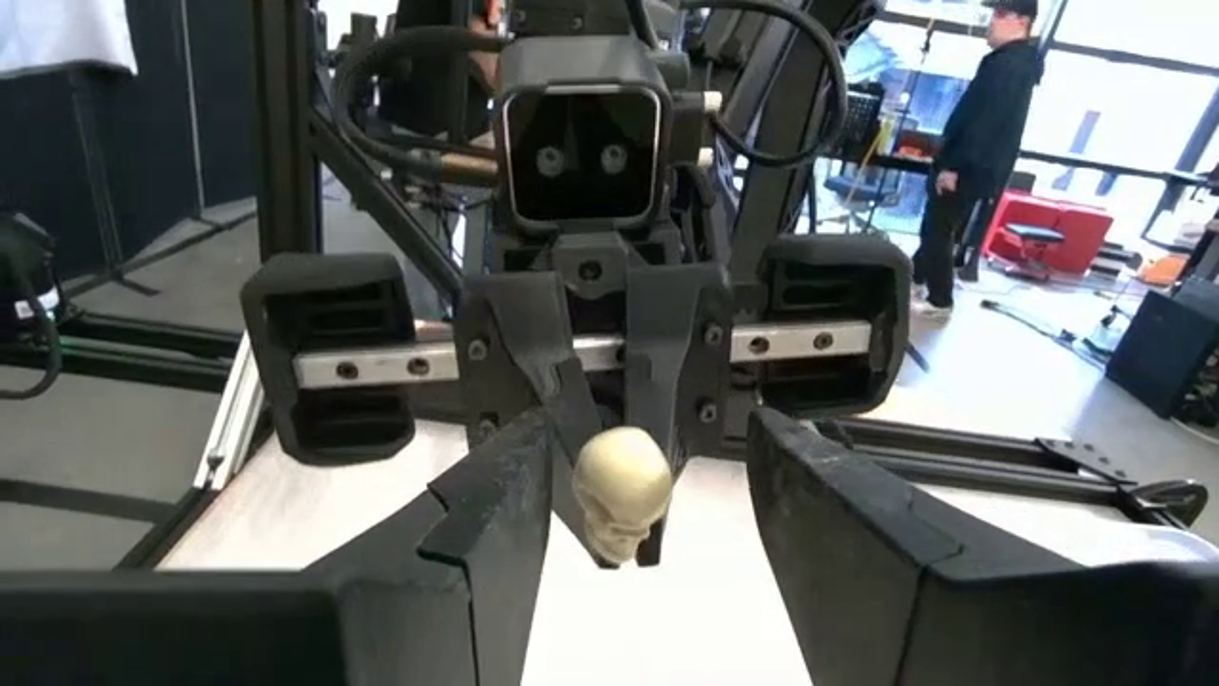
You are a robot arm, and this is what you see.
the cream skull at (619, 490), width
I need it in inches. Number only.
0.6

